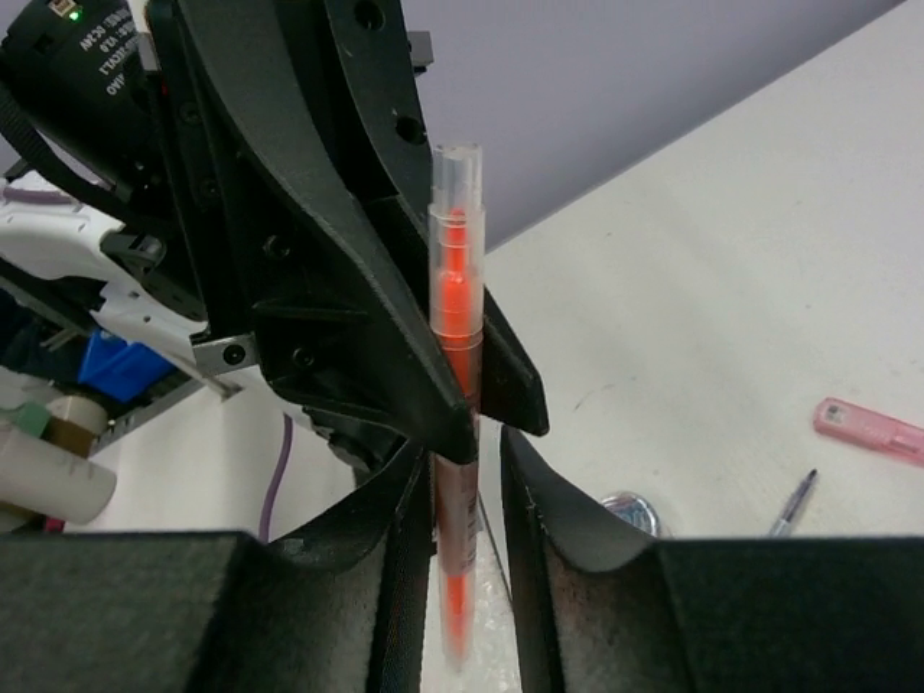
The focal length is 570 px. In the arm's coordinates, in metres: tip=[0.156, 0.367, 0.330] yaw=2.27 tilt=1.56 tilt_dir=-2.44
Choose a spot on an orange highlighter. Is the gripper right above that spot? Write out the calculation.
Orange highlighter: at (456, 212)
Spot straight below the gripper: (468, 423)
Error right in the image: about 0.026 m (as if seen from straight overhead; perspective puts the point's pixel left of the landing spot)
Error up in the image: about 0.011 m
Image right, in the arm's axes = (cos(yaw), sin(yaw)) = (cos(2.27), sin(2.27)) = (-0.644, 0.765)
Image up, in the arm's axes = (-sin(yaw), cos(yaw)) = (-0.765, -0.644)
Move = error right * image right + error up * image up = 0.026 * (-0.644, 0.765) + 0.011 * (-0.765, -0.644) = (-0.025, 0.013) m
New position = tip + move = (0.156, 0.367) + (-0.025, 0.013) = (0.131, 0.380) m
Distance to move = sqrt((-0.025)^2 + 0.013^2) = 0.028 m
Lined up (within 0.02 m)? 0.028 >= 0.02, so no
